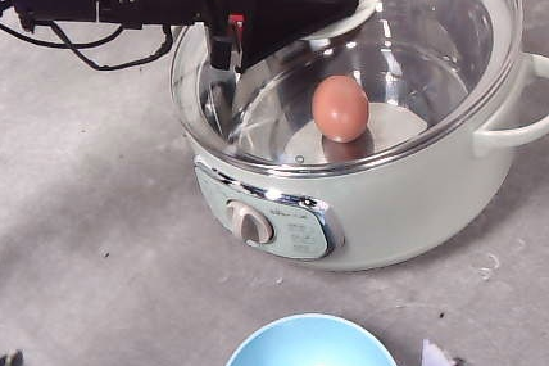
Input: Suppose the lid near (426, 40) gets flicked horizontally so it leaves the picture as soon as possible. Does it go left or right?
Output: right
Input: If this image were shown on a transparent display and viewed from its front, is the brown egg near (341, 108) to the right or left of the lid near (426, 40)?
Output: left
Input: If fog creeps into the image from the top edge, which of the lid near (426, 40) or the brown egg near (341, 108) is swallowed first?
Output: the lid
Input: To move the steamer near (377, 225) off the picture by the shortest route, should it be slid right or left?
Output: right
